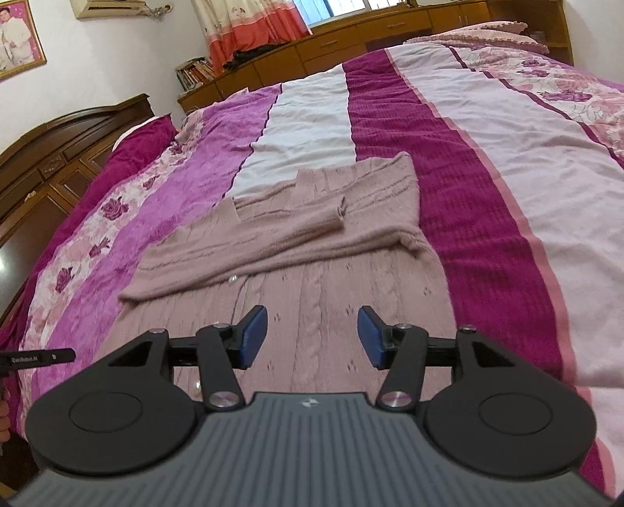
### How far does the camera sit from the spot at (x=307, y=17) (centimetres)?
Depth: 223.7cm.

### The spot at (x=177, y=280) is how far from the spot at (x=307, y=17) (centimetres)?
Around 293.4cm.

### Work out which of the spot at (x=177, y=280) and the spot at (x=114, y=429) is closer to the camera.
Should be the spot at (x=114, y=429).

